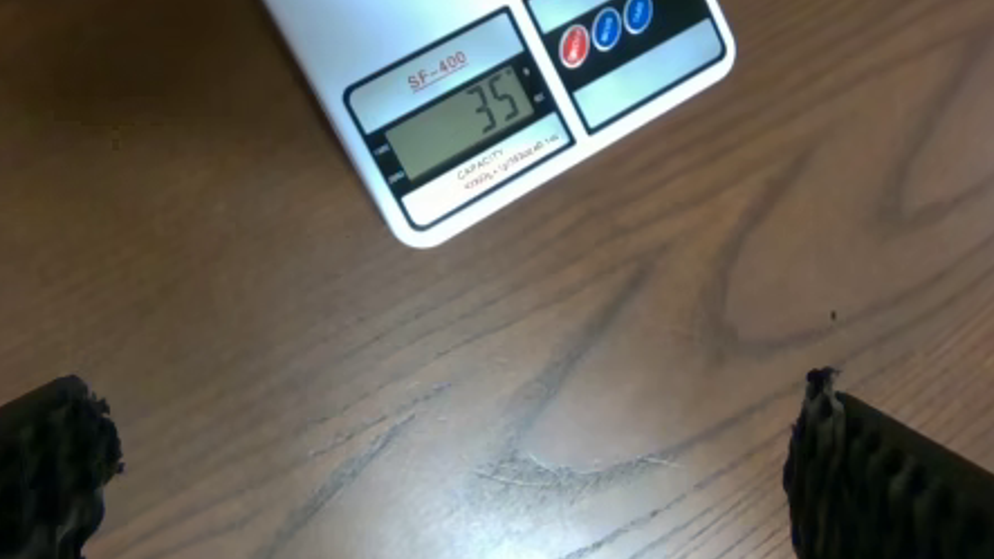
1. the scale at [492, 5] less than 10 centimetres from the end effector fingertips
[A] No
[B] Yes
[A] No
